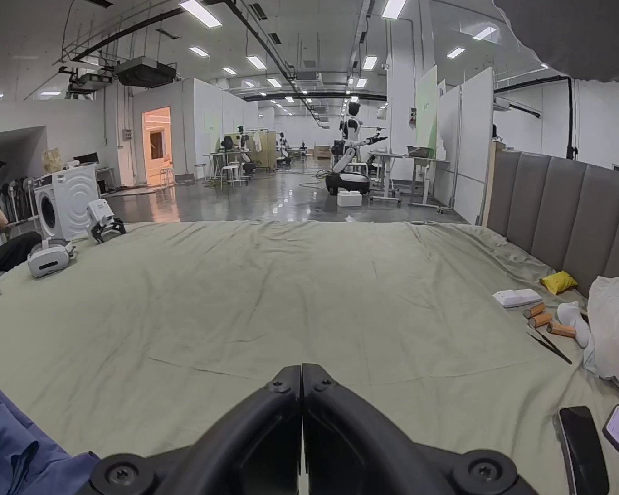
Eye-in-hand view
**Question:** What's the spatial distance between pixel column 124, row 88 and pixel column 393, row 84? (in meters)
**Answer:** 7.22 meters.

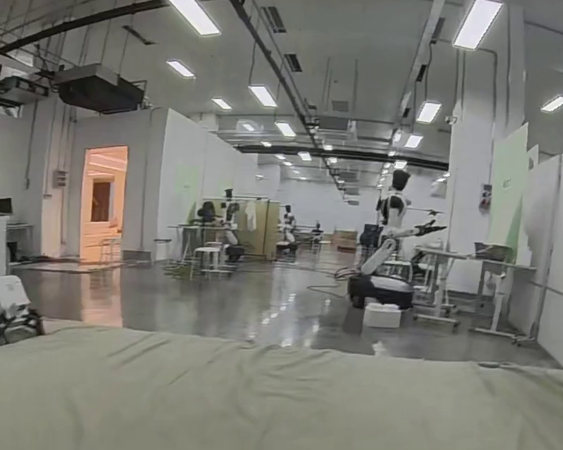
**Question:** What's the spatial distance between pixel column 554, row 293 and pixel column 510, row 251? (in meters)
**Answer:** 0.71 meters.

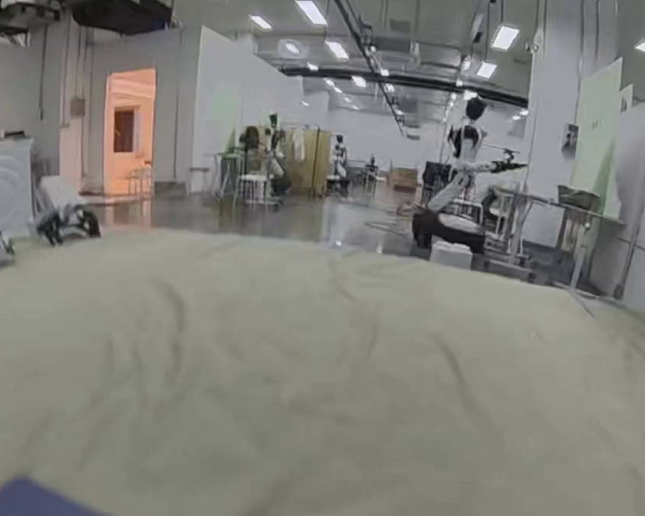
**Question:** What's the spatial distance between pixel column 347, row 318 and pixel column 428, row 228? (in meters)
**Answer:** 3.61 meters.

